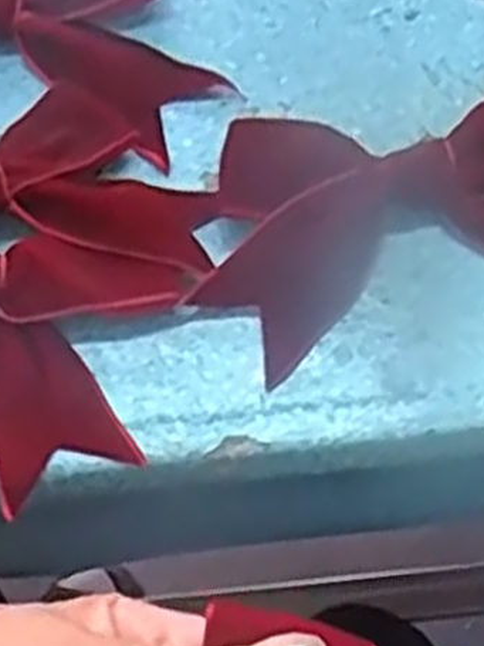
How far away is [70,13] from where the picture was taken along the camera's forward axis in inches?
15.84

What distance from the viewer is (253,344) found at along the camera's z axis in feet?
1.133

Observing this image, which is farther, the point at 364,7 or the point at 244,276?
the point at 364,7

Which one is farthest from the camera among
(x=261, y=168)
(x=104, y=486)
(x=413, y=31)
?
(x=413, y=31)

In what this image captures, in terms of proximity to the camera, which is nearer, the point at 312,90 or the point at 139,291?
the point at 139,291

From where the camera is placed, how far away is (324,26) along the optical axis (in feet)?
1.338

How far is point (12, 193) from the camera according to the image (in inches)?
14.21

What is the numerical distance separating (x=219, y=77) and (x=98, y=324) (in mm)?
106

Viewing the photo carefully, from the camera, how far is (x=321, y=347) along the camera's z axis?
13.57 inches

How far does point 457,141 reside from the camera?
1.216 feet

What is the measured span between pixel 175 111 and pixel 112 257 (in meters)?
0.065

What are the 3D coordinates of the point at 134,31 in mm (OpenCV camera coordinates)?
(-38, -103, 409)

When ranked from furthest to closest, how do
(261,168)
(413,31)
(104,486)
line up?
(413,31) → (261,168) → (104,486)

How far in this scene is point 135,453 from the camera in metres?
0.332

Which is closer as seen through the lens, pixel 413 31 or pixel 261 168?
pixel 261 168

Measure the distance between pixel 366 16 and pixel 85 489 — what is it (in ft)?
0.655

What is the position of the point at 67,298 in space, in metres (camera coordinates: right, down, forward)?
(-0.054, -0.007, 0.349)

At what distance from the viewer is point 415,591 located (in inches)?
36.49

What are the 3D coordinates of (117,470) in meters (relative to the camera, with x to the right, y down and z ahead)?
(-0.037, 0.044, 0.331)

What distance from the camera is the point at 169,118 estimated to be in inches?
15.30

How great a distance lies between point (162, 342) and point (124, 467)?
42 millimetres

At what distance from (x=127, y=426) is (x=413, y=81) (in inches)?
6.34

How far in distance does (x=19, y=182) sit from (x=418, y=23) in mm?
155
